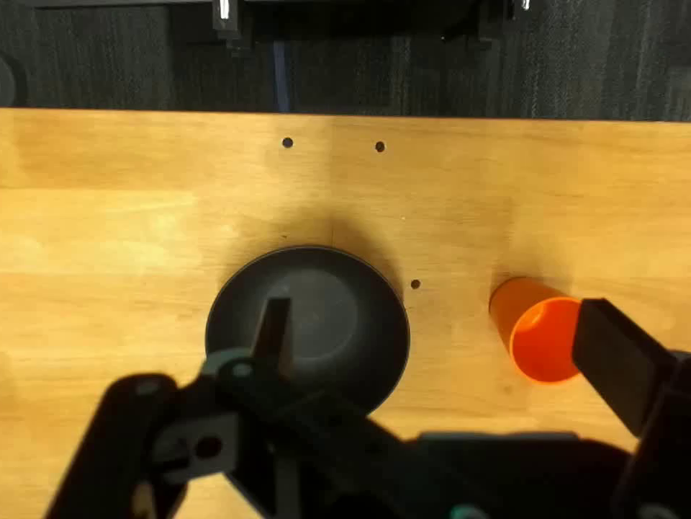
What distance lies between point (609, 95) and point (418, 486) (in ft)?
4.269

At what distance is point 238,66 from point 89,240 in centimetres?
75.8

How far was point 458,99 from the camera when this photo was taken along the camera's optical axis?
1.161 meters

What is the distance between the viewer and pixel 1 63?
1105 millimetres

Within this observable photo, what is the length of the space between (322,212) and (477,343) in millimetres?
202

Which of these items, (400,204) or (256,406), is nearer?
(256,406)

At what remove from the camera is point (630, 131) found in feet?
1.551

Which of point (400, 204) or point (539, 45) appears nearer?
point (400, 204)

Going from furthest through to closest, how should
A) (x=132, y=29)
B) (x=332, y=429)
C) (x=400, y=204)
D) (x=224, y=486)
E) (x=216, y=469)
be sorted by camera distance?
(x=132, y=29) > (x=224, y=486) > (x=400, y=204) > (x=216, y=469) > (x=332, y=429)

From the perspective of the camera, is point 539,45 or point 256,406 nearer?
point 256,406

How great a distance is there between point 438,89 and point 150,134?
0.833 m

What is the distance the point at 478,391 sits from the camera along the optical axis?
21.22 inches

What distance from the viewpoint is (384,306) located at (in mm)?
481

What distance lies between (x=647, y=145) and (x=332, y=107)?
0.774m

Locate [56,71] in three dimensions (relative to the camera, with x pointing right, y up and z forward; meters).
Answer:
(-0.615, 0.400, 1.118)

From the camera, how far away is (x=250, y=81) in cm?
113.4

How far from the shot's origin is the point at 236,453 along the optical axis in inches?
4.52

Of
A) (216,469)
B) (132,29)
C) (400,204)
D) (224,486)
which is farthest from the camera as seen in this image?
(132,29)

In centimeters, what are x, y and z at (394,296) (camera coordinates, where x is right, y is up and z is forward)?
(4.2, -3.2, 45.2)

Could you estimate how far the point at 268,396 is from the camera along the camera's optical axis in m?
0.105

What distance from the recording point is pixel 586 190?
19.15 inches

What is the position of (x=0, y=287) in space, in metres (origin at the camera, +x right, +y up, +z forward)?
(-0.321, -0.027, 0.487)

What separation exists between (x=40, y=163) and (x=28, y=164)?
11 millimetres
